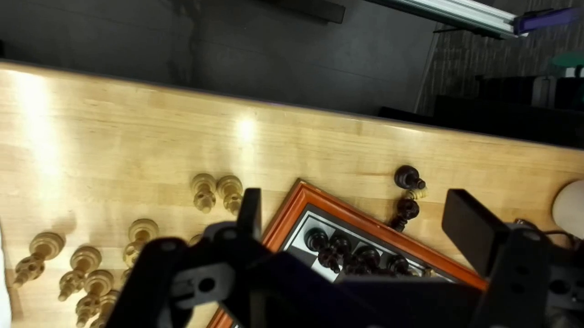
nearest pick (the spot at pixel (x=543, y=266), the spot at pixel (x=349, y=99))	The spot at pixel (x=543, y=266)
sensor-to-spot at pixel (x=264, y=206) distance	39.4cm
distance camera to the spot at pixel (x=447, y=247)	49.1cm
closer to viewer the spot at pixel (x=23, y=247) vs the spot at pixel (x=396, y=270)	The spot at pixel (x=23, y=247)
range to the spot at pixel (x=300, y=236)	39.3cm
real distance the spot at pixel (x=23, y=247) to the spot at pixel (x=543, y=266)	42.2cm
